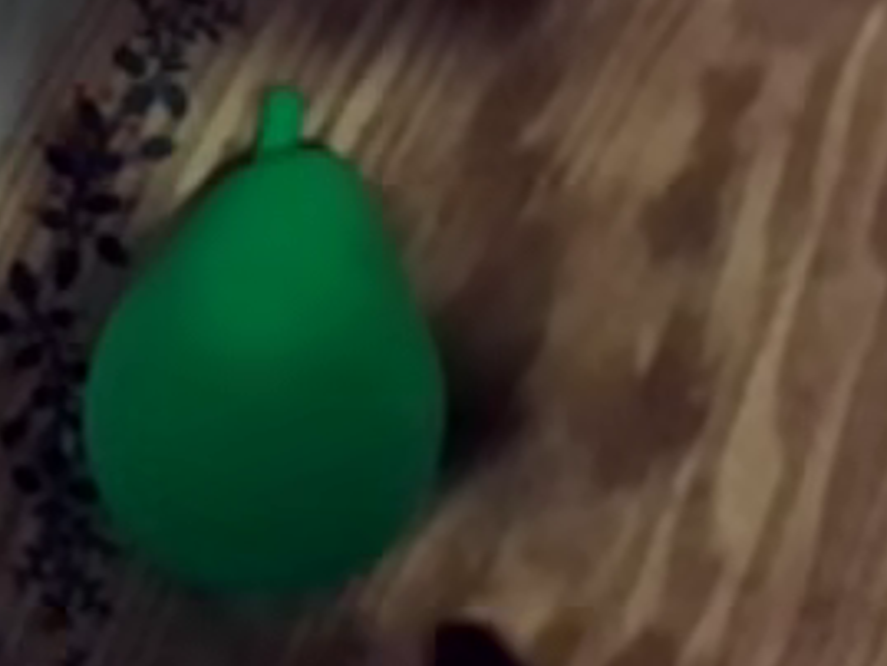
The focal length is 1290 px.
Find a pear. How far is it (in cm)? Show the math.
Location: (272, 390)
Edge pixels: (149, 562), (391, 236)
Size in pixels = √((391 - 149)² + (562 - 236)²) = 406 px
Physical size ≈ 7.1 cm
Distance = focal length × physical size / size in pixels = 1290 × 7.1 / 406 = 22.6 cm
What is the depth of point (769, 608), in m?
0.256
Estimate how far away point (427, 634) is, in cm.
26.4
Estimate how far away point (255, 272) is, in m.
0.212
